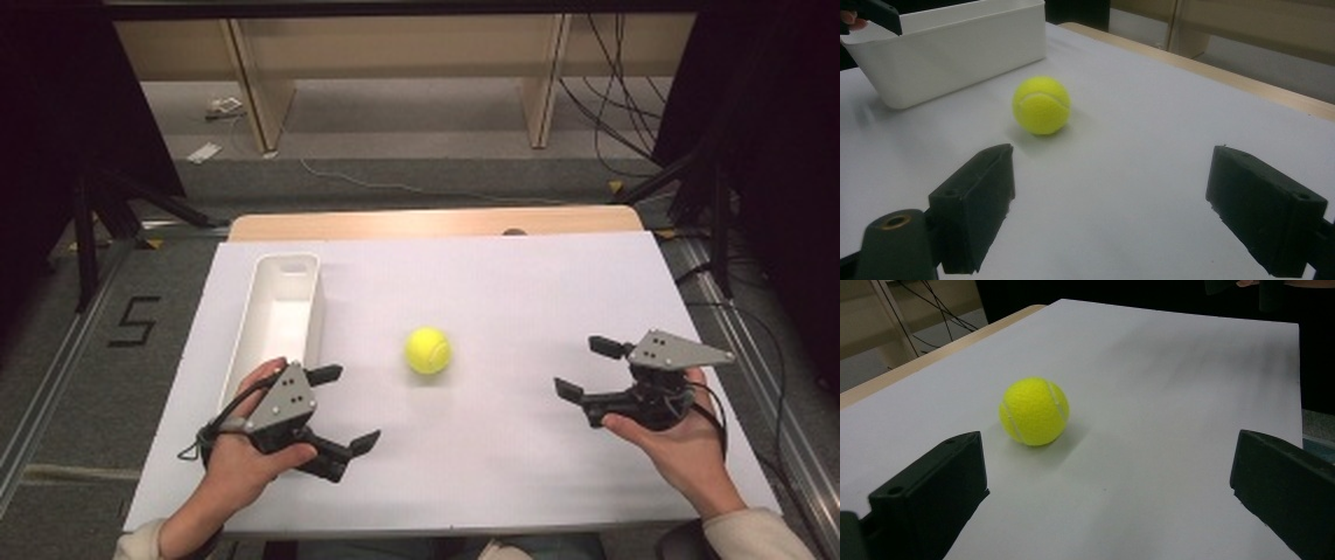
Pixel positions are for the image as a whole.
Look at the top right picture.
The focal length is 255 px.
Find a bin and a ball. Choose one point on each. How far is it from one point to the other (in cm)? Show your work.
Bin: at (957, 53), depth: about 35.8 cm
Ball: at (1041, 105), depth: about 26.7 cm
Offset in the image plane: about 16.1 cm
Depth offset = 35.8 - 26.7 = 9.1 cm
Distance = sqrt(offset in the image plane^2 + depth offset^2) = sqrt(16.1^2 + 9.1^2) = 18.5 cm
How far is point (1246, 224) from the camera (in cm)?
7.8
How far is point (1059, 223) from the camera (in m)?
0.220
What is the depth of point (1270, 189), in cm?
7.0
